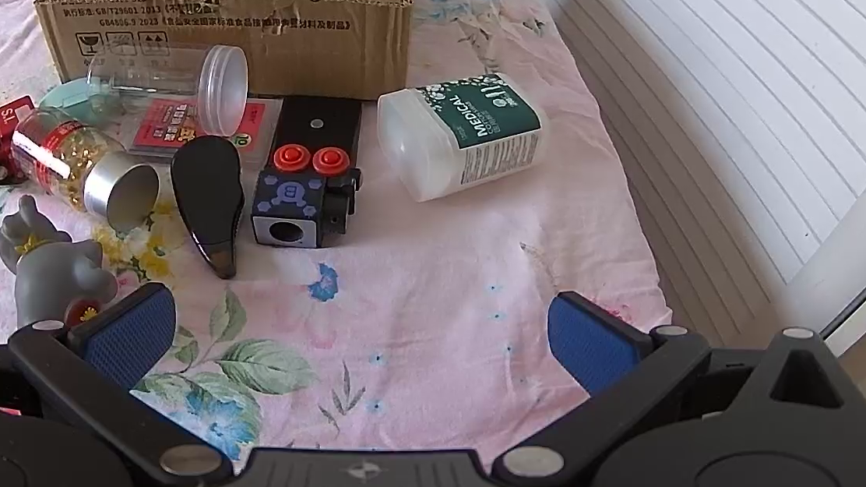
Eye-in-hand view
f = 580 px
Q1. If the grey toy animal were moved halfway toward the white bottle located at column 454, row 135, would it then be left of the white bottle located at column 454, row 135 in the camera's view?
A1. Yes

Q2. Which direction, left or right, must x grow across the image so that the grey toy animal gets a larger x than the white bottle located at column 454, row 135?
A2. Left

